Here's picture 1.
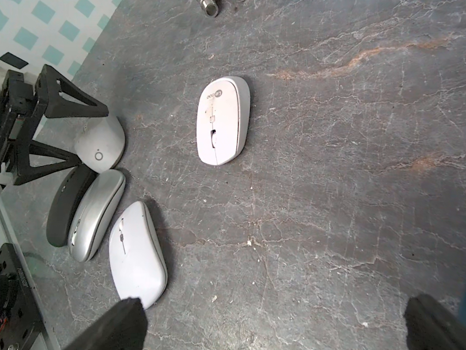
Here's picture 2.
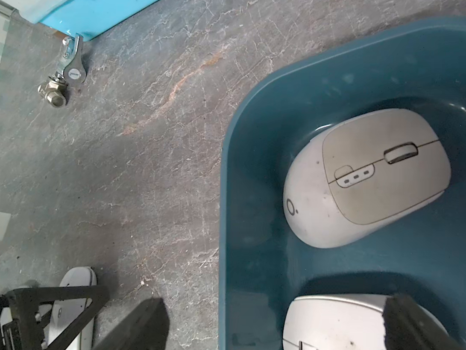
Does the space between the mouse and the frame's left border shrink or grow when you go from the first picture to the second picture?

grow

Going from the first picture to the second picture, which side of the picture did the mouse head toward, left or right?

right

